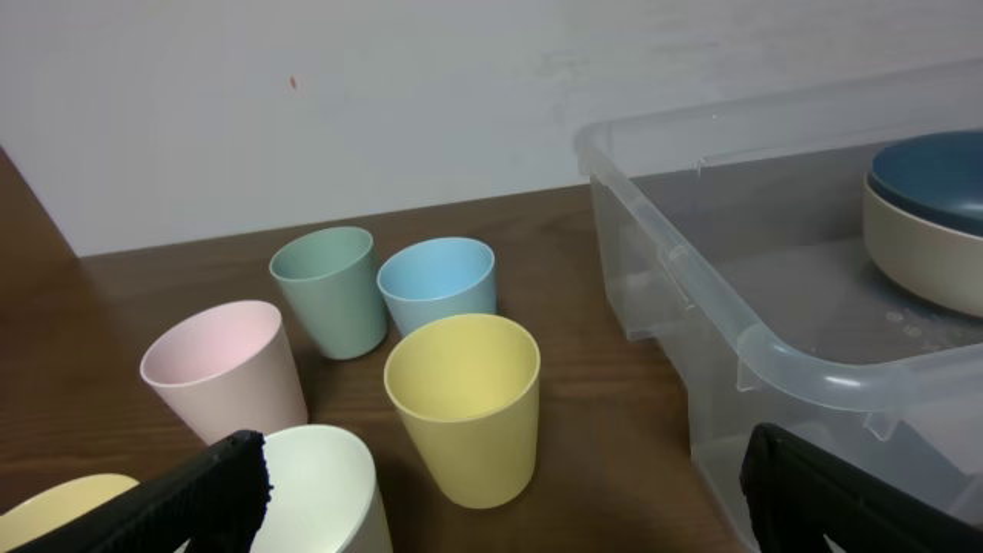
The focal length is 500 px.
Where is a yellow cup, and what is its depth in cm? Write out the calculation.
Location: (463, 367)
Endpoints: (437, 322), (524, 486)
Size in pixels = √((524 − 437)² + (486 − 322)²) = 186 px
Physical size ≈ 9.9 cm
Depth = focal length × physical size ÷ size in pixels = 500 × 9.9 ÷ 186 = 26.6 cm
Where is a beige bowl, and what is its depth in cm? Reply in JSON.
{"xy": [926, 254], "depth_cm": 30.9}
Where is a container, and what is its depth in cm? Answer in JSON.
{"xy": [871, 377], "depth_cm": 14.2}
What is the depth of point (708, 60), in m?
0.52
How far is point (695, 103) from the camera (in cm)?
54.5
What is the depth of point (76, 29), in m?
0.50
